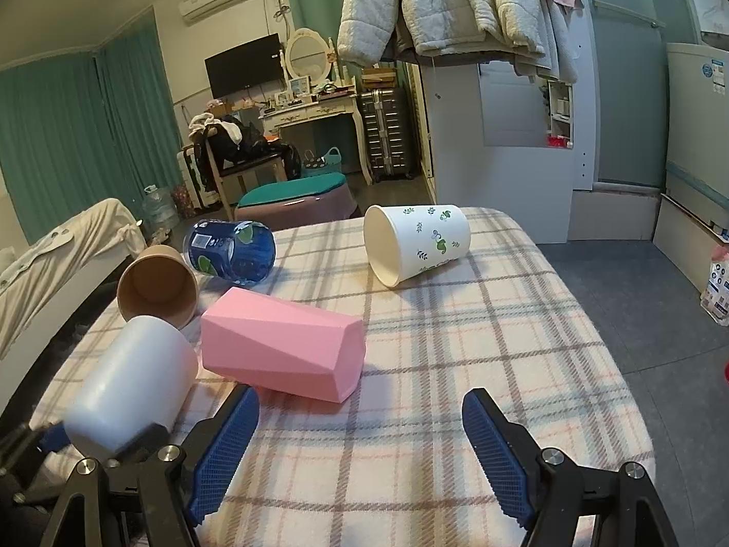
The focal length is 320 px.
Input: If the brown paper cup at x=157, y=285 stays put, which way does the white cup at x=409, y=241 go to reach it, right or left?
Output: left
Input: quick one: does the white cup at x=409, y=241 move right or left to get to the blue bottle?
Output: left
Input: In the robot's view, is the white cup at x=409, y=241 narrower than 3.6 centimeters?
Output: no
